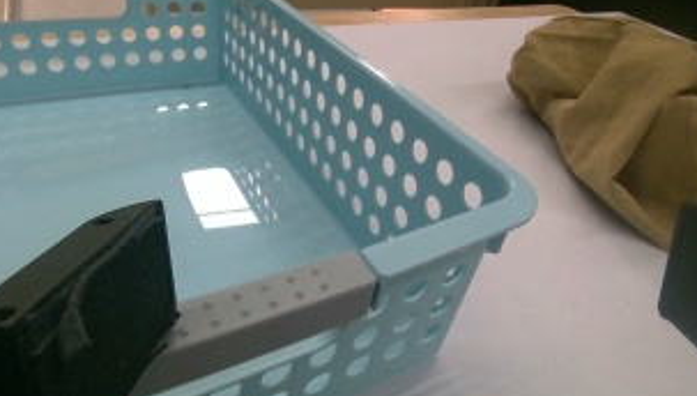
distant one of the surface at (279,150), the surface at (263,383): The surface at (279,150)
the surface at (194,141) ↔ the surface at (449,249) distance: 22.1 cm
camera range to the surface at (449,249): 12.5 cm
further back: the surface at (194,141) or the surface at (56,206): The surface at (194,141)
